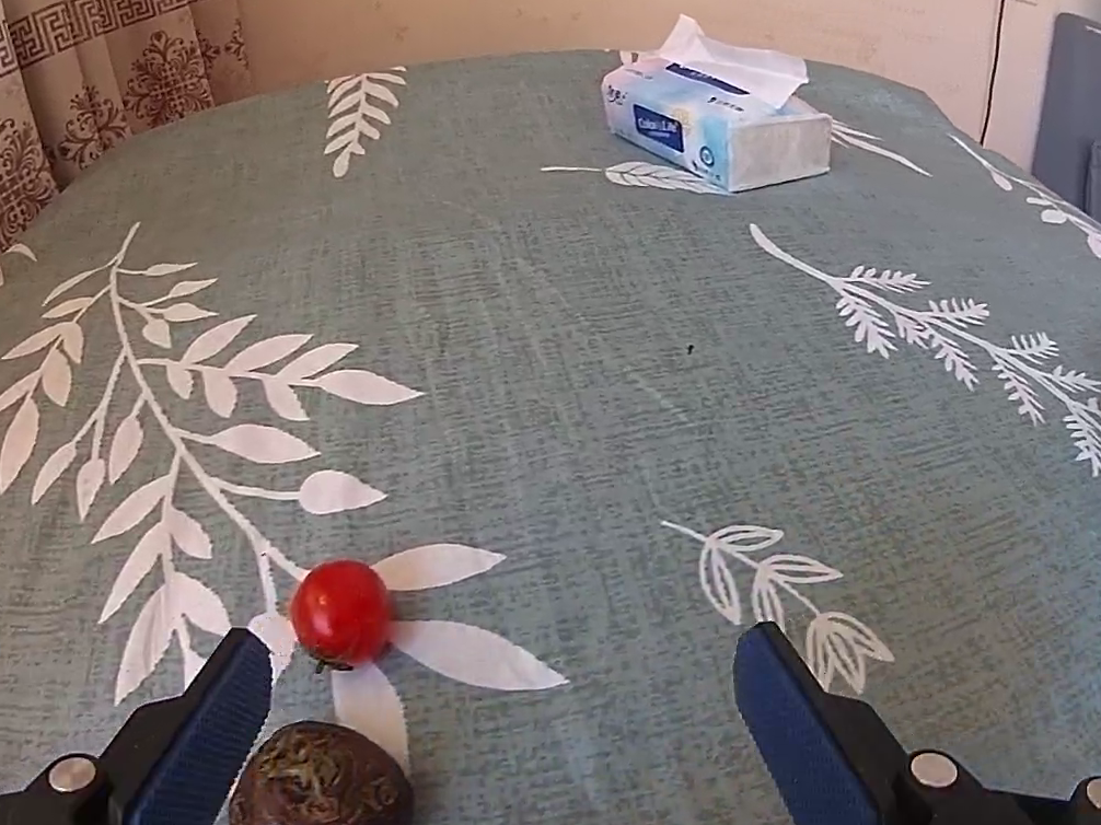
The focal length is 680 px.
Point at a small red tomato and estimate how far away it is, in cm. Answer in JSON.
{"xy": [342, 609], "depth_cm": 15.9}
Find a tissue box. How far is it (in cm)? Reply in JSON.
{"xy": [687, 116], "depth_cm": 33.9}
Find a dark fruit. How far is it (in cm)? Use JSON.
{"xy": [323, 802], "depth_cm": 12.3}
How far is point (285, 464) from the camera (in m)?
0.22
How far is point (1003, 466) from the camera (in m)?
0.20
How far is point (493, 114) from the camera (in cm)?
43.4
